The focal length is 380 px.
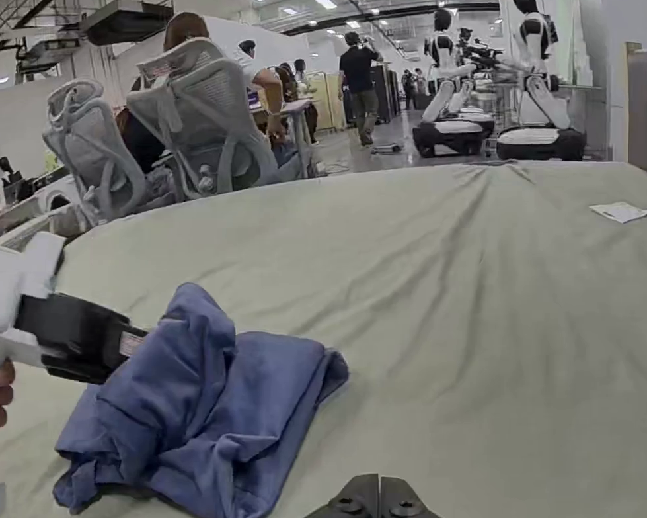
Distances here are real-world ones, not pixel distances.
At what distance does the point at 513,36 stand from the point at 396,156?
1.865 metres

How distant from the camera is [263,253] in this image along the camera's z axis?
0.640m

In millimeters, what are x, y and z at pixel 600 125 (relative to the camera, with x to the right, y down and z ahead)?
(2267, -1241, 2503)

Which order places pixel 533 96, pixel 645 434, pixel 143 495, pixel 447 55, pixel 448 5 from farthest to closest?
pixel 448 5
pixel 447 55
pixel 533 96
pixel 143 495
pixel 645 434

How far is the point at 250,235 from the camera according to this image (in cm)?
74.7

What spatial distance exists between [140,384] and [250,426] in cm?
8.7

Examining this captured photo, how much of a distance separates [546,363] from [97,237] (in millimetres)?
1352

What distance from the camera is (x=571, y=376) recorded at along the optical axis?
249 millimetres

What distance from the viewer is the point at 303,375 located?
0.283 metres

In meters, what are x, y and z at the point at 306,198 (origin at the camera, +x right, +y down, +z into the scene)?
(-0.045, -0.152, 0.939)

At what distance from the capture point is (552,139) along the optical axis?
2398 mm

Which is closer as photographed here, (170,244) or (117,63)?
(170,244)

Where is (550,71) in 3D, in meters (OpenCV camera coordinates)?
(1.817, -1.673, 2.563)

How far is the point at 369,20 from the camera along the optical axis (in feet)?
20.823

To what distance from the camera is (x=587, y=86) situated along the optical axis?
8.282 feet

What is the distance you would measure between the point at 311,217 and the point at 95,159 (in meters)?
1.423

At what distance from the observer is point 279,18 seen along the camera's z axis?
260.99 inches

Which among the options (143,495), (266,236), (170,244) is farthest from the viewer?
(170,244)

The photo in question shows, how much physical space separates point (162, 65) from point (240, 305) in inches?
43.95

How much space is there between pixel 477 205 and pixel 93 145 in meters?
1.689

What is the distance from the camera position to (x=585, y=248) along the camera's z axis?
1.426 feet

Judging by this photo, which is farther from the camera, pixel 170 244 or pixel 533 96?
pixel 533 96

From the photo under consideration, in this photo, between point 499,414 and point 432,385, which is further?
point 432,385
